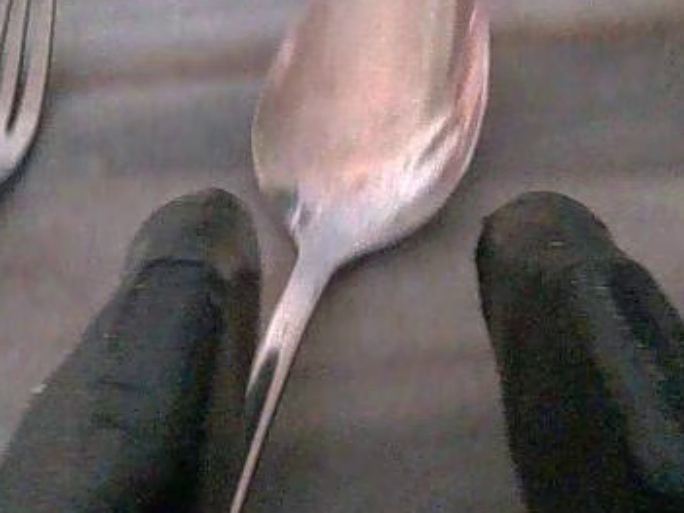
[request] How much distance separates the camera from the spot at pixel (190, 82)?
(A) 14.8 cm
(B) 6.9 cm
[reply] (A)
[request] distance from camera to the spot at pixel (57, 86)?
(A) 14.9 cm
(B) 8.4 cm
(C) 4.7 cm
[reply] (A)
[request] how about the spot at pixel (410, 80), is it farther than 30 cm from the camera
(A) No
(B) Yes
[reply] (A)
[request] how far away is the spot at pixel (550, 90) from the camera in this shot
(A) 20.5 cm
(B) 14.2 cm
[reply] (B)
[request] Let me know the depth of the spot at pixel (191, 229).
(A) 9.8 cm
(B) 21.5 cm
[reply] (A)
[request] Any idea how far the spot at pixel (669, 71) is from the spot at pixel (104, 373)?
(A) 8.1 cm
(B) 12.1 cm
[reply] (B)
